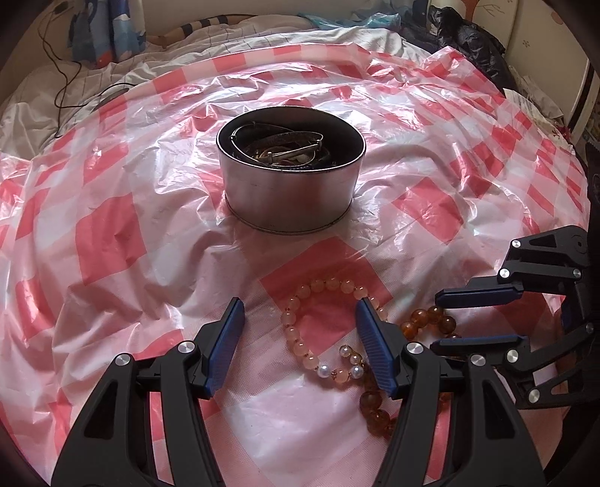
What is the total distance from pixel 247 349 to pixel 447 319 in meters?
0.12

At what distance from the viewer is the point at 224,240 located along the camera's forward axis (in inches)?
5.41

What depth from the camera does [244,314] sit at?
11.4 centimetres

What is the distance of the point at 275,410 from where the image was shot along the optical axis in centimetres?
8.7

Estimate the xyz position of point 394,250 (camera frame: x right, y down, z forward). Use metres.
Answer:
(0.060, 0.004, 0.135)

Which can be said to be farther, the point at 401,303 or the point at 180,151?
the point at 180,151

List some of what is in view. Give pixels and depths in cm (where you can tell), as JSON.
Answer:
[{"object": "amber bead bracelet", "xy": [375, 408]}, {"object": "black cable", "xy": [63, 89]}, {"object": "round metal tin", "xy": [289, 202], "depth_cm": 12.7}, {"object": "red-and-white checked plastic sheet", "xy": [113, 247], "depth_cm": 11.9}, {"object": "pale pink bead bracelet", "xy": [291, 333]}]

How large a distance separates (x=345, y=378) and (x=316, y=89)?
35.3 centimetres

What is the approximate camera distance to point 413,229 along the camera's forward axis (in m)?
0.14

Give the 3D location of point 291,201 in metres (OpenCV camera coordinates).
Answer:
(-0.004, -0.024, 0.126)

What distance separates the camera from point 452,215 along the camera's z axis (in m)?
0.16

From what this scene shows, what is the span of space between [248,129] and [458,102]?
0.45 m

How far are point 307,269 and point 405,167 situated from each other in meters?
0.14

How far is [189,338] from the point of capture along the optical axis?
10.4 centimetres

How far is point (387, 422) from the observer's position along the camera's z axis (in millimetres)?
86

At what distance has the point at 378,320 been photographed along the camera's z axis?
95 millimetres

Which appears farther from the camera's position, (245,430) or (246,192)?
(246,192)

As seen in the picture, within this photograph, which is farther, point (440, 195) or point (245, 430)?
point (440, 195)
